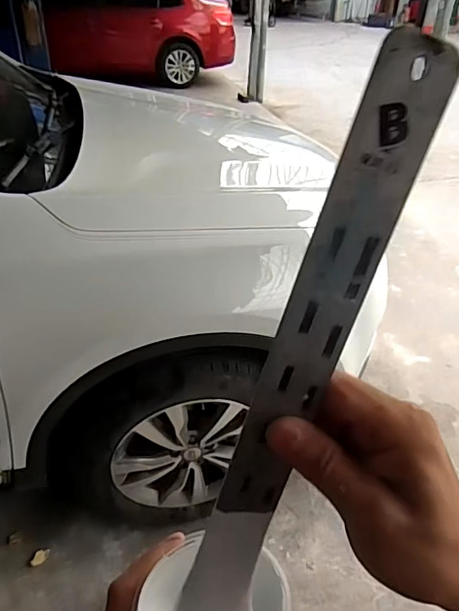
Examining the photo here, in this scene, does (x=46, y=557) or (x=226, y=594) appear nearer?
(x=226, y=594)

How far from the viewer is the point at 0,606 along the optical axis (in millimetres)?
1388

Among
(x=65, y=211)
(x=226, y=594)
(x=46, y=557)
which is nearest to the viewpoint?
(x=226, y=594)

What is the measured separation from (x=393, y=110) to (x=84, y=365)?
1.12 m

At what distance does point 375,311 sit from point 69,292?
0.98m

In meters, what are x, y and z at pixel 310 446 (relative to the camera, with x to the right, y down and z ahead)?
(0.036, 0.063, 0.208)

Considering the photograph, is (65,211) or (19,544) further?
(19,544)

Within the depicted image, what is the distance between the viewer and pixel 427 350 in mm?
2348

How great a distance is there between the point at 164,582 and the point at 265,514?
0.09 meters

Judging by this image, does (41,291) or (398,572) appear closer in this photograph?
(398,572)

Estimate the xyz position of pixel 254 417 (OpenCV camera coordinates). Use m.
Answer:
(0.012, 0.051, 0.213)

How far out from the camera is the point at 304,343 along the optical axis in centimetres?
20.1

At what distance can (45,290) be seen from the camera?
1109mm

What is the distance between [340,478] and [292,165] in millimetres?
1193

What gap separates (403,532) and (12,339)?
1.05 metres

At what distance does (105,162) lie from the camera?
1.23 metres

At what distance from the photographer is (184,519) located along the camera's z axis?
155.4cm

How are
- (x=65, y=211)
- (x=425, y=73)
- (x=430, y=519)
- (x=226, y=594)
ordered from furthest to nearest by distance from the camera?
(x=65, y=211)
(x=226, y=594)
(x=430, y=519)
(x=425, y=73)

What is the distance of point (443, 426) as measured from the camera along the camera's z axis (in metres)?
2.03

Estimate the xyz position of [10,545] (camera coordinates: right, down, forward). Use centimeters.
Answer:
(-73.0, 80.2, 156.9)

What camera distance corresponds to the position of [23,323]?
3.585ft

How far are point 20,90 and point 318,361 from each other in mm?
1836

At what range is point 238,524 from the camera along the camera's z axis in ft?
0.78
